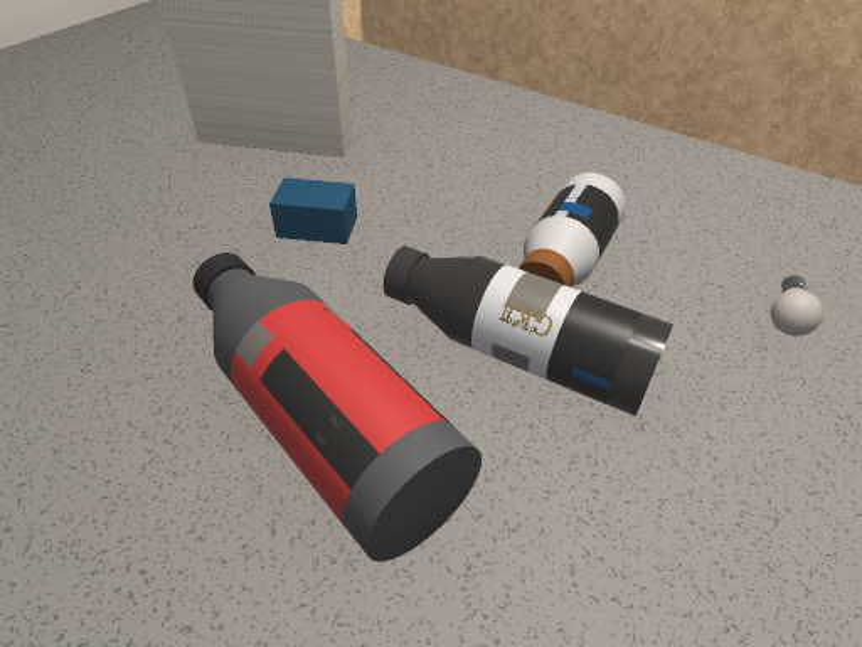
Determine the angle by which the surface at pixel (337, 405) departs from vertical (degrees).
71
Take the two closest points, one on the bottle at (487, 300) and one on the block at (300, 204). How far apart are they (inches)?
2.3
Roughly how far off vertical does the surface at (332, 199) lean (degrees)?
89
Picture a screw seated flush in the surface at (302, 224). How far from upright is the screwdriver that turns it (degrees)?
90
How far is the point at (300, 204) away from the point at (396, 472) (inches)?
8.6
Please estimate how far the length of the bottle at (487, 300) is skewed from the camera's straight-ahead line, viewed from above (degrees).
61
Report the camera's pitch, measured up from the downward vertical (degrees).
45
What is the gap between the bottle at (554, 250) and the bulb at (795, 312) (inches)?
3.8
